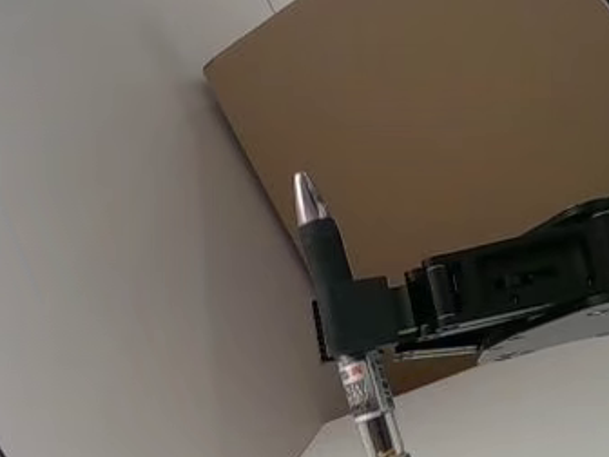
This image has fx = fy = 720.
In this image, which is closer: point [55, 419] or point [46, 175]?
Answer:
Point [55, 419]
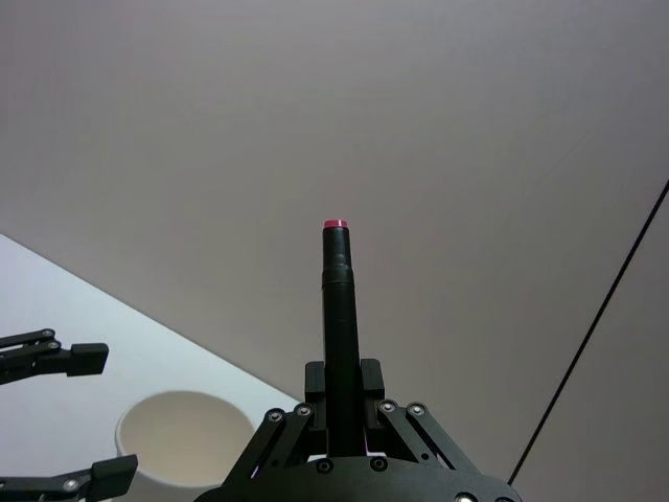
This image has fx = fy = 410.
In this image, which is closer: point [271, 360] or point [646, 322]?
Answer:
Point [646, 322]
